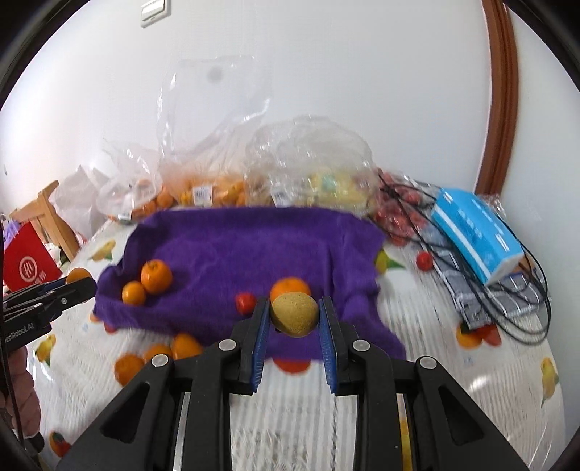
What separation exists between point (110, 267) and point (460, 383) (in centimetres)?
45.4

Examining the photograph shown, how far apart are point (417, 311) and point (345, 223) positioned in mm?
152

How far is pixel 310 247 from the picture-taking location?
1.024ft

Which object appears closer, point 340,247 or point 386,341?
point 386,341

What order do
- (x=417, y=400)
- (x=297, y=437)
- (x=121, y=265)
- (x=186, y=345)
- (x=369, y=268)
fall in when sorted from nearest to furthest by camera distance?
(x=417, y=400)
(x=297, y=437)
(x=186, y=345)
(x=369, y=268)
(x=121, y=265)

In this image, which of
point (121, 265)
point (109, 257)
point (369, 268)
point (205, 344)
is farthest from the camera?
point (109, 257)

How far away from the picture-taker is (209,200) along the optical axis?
0.40m

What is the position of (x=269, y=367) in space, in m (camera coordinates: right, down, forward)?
(-0.024, 0.115, 0.189)

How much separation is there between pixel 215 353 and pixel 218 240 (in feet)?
0.93

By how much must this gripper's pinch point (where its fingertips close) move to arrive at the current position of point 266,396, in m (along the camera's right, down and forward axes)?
(-0.026, 0.097, 0.037)

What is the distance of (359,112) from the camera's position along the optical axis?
0.39m

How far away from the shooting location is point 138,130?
42.1cm

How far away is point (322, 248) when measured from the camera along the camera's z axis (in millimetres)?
303

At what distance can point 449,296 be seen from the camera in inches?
9.23

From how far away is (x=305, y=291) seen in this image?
0.22 m

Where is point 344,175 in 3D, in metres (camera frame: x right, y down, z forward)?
(0.068, -0.097, 0.289)

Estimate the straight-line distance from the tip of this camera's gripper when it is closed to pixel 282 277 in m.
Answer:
0.14

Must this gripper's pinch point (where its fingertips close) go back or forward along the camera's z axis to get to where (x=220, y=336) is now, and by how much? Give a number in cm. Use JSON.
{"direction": "forward", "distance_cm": 6.0}

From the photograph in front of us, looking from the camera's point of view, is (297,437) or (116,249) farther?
(116,249)

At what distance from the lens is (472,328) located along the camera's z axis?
0.18 metres

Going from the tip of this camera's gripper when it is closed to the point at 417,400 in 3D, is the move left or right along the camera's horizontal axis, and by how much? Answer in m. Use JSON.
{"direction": "right", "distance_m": 0.039}

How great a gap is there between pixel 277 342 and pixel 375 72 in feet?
1.60

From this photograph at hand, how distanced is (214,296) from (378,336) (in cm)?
18.7

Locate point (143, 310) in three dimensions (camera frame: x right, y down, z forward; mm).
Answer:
(-163, 69, 193)

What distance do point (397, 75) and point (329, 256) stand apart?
0.40 m

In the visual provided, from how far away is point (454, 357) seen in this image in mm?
170

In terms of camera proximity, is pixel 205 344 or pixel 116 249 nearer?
pixel 205 344
